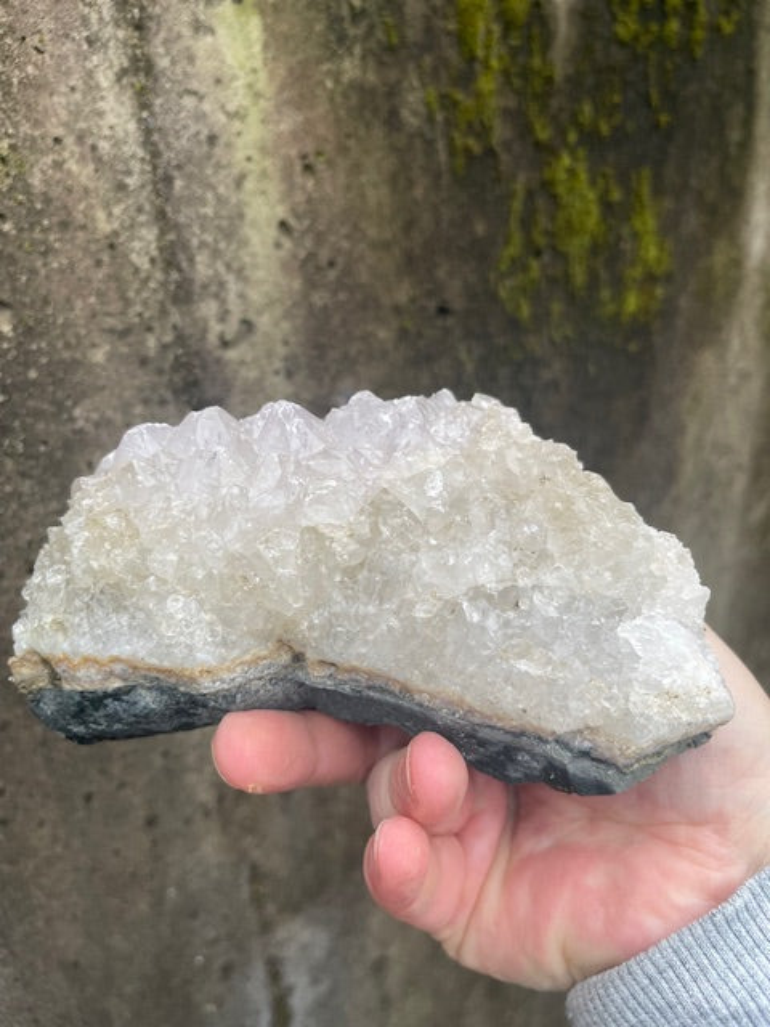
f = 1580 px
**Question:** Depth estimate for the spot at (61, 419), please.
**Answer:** Approximately 396 mm

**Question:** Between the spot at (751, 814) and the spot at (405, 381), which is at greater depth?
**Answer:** The spot at (405, 381)

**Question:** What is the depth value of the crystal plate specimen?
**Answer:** Approximately 333 mm

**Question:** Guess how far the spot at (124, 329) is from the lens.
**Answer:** Approximately 399 mm

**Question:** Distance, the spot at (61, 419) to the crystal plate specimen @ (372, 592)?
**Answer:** Approximately 109 mm

